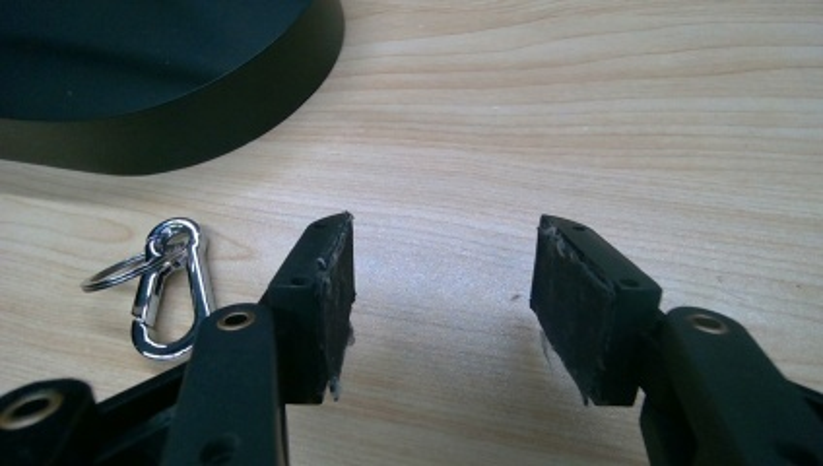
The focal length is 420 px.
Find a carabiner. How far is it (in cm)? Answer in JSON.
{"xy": [175, 239], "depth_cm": 14.4}
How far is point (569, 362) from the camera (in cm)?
8.4
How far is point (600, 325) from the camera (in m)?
0.07
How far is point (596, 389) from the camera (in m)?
0.07
